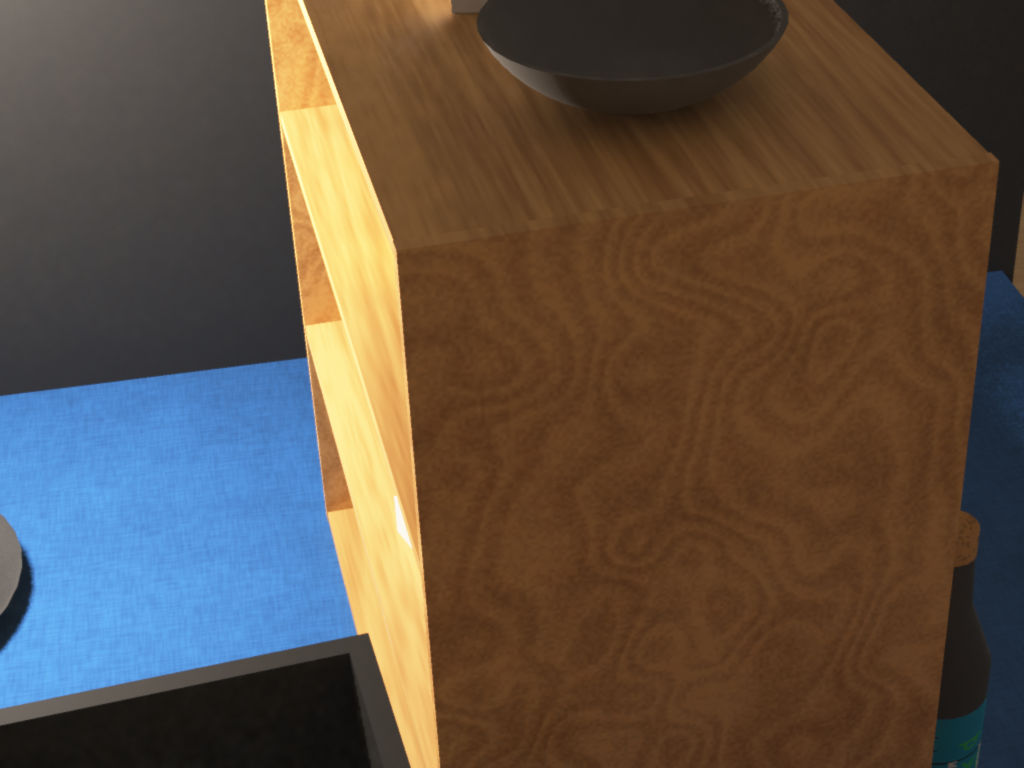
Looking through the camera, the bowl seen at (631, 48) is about 892 mm away.
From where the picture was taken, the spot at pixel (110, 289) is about 1570 mm away.
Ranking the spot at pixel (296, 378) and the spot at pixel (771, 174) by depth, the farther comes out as the spot at pixel (296, 378).
